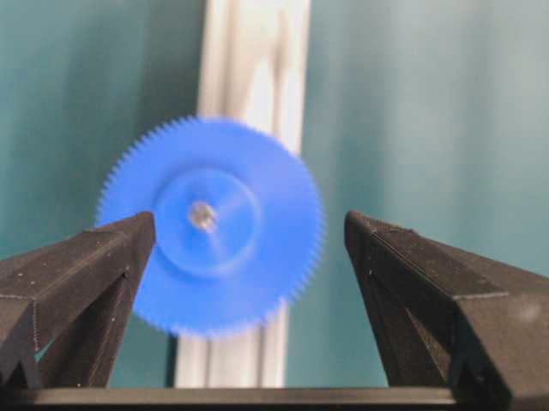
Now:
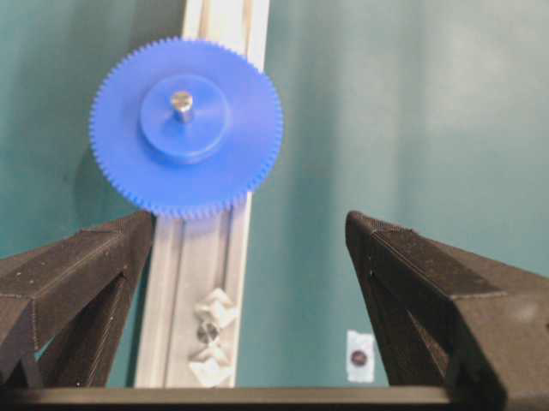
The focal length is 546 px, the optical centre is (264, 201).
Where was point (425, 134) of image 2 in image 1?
[502, 191]
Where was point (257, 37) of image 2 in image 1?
[289, 87]
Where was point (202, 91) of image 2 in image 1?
[225, 191]
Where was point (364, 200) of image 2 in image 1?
hidden
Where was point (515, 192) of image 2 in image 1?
out of view
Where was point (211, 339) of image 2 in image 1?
out of view
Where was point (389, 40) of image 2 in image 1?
[453, 68]
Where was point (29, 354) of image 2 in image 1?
on the gripper
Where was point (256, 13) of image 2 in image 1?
[286, 55]
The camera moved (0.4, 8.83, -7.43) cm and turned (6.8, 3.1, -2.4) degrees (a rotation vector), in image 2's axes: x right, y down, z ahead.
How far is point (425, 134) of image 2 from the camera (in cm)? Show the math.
Same point in image 1: (502, 191)
Lens distortion: small
Corrected for the turn = (502, 191) rotated by (-6.8, -3.1, 2.4) degrees = (468, 265)
Shift in y = 265 − 134 = 131 px
Pixels from centre = 265 − 201 = 64 px
Depth = (focal length × move down − pixels from centre × move ahead) ÷ shift = (546 × 8.83 − 64 × (-7.43)) ÷ 131 = (4821.18 − (-475.52)) ÷ 131 = 5296.7 ÷ 131 = 40.4 cm
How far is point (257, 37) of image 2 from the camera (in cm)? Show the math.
Same point in image 1: (289, 87)
Lens distortion: small
Corrected for the turn = (289, 87) rotated by (-6.8, -3.1, 2.4) degrees = (263, 154)
Shift in y = 154 − 37 = 117 px
Pixels from centre = 154 − 201 = -47 px
Depth = (focal length × move down − pixels from centre × move ahead) ÷ shift = (546 × 8.83 − (-47) × (-7.43)) ÷ 117 = (4821.18 − 349.21) ÷ 117 = 4471.97 ÷ 117 = 38.2 cm
